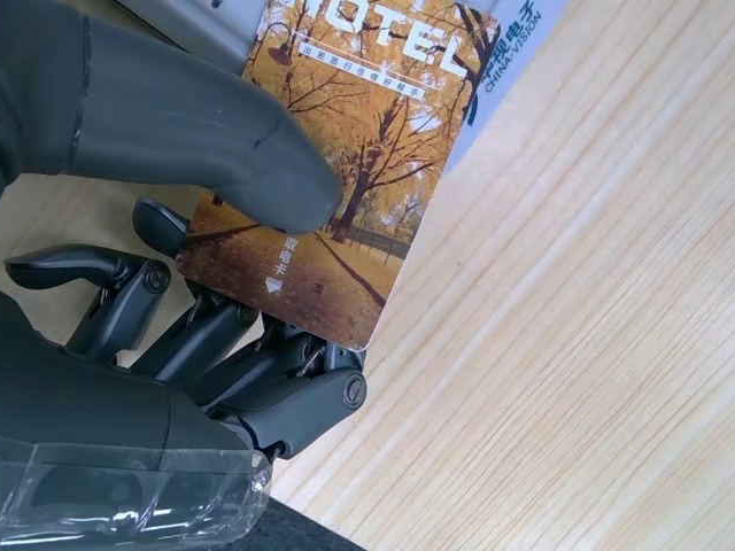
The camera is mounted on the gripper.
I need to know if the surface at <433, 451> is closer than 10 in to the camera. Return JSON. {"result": true}
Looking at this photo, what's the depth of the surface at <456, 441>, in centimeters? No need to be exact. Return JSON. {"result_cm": 17}
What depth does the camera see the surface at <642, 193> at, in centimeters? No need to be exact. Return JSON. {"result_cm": 16}
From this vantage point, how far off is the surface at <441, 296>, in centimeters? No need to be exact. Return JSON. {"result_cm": 16}
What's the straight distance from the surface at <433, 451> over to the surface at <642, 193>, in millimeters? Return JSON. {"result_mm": 106}
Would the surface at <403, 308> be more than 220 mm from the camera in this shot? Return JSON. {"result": false}
